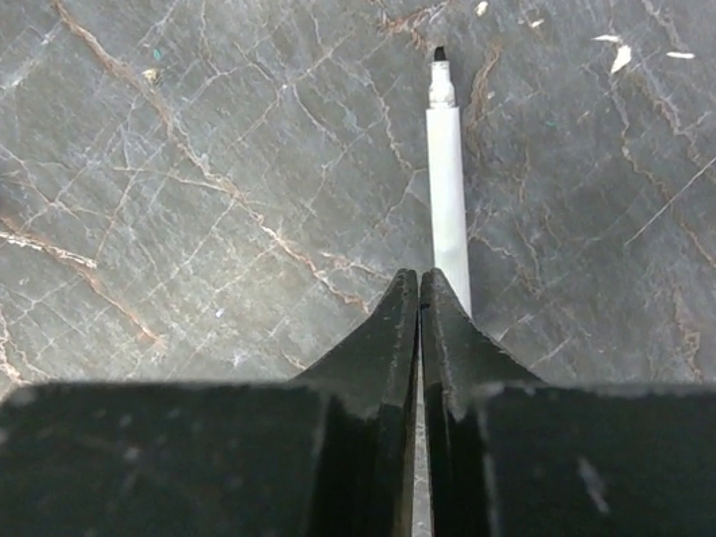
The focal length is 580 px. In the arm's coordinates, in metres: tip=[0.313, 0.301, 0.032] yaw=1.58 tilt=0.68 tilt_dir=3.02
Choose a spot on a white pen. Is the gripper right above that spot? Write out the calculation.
White pen: pixel (442, 118)
Spot straight below the gripper: (412, 255)
Gap right in the picture ≈ 0.008 m
Gap up in the picture ≈ 0.040 m
Picture right, in the arm's axes = (cos(yaw), sin(yaw)) = (cos(1.58), sin(1.58)) = (-0.009, 1.000)
Picture up, in the arm's axes = (-sin(yaw), cos(yaw)) = (-1.000, -0.009)
Move = gap right × picture right + gap up × picture up = 0.008 × (-0.009, 1.000) + 0.040 × (-1.000, -0.009) = (-0.040, 0.008) m
New position = tip + move = (0.313, 0.301) + (-0.040, 0.008) = (0.273, 0.309) m
Length of the move = √((-0.040)² + 0.008²) = 0.041 m
Lined up (within 0.02 m)? 0.041 ≥ 0.02, so no
